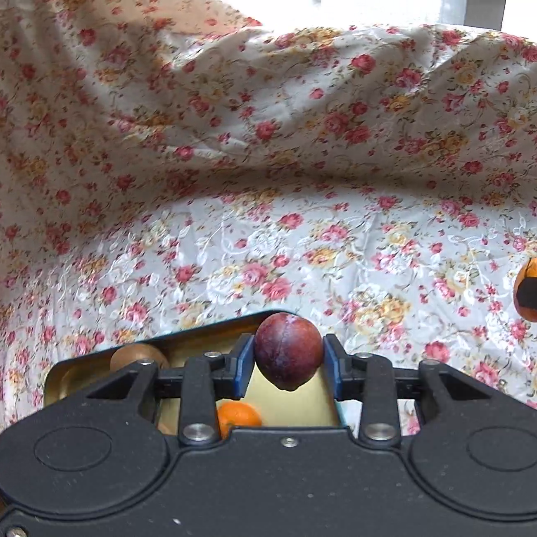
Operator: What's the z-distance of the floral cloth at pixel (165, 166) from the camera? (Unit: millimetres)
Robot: 388
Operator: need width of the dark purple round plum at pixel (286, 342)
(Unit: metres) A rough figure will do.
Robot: 0.04
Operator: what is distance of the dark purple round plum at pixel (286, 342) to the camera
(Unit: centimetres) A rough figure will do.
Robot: 14
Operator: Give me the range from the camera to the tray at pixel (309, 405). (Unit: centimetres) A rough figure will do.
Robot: 26
